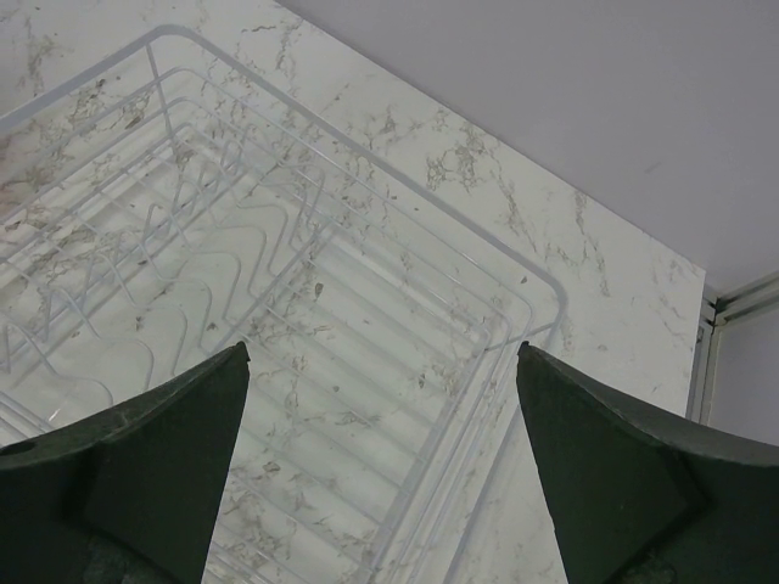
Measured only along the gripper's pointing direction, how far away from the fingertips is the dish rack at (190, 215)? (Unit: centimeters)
26 cm
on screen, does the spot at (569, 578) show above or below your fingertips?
below
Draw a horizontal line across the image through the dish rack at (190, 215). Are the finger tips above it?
no
